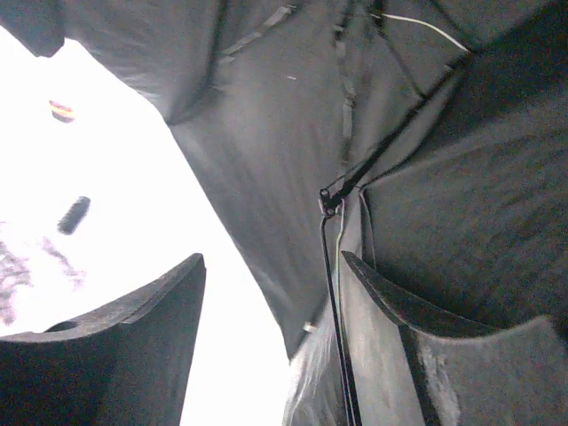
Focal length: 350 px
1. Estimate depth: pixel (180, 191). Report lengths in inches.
roughly 28.0 in
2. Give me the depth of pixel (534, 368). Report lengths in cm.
roughly 3.3 cm
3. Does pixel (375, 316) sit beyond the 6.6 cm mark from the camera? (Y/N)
Y
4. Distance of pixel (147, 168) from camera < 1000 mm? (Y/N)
Y
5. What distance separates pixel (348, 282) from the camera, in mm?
roughly 116 mm
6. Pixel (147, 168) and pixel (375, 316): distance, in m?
roughly 0.705 m
